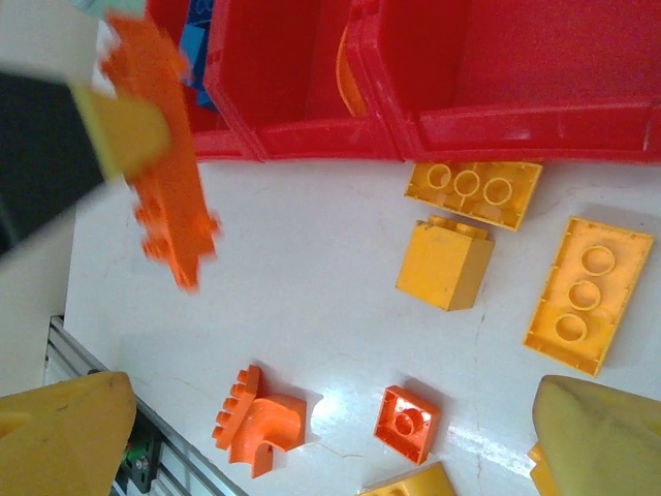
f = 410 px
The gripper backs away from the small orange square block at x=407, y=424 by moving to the left.
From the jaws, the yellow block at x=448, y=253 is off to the right as seen in the photo.
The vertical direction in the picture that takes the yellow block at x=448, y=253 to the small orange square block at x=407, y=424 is down.
